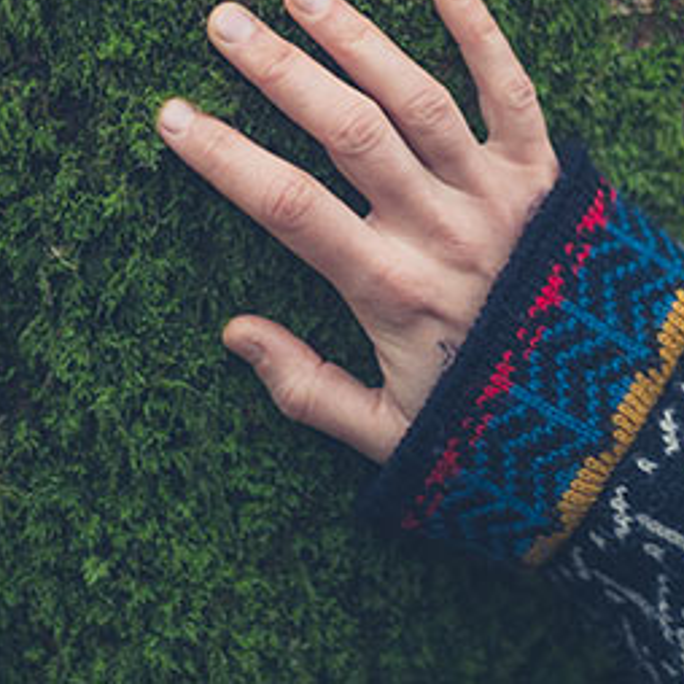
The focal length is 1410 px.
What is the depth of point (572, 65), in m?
0.446
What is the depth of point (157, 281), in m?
0.420
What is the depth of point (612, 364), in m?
0.411
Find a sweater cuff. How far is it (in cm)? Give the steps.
Pixel: (545, 378)
Edge pixels: (448, 539), (642, 216)
Span in the image = √((642 - 448)² + (539 - 216)²) = 377 px
True span ≈ 11.0 cm
Distance from the camera = focal length × true span / span in the image = 1410 × 11.0 / 377 = 41.1 cm
